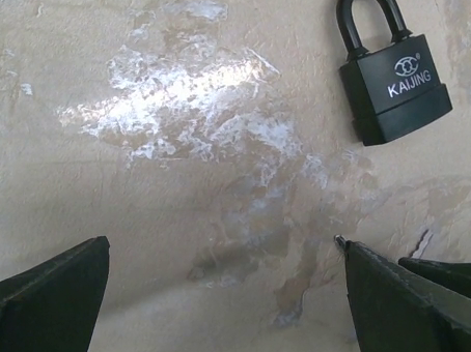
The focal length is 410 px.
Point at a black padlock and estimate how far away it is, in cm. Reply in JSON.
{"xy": [396, 91], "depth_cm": 21.6}
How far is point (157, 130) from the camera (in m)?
0.194
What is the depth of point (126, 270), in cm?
19.1
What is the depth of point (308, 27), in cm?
22.3
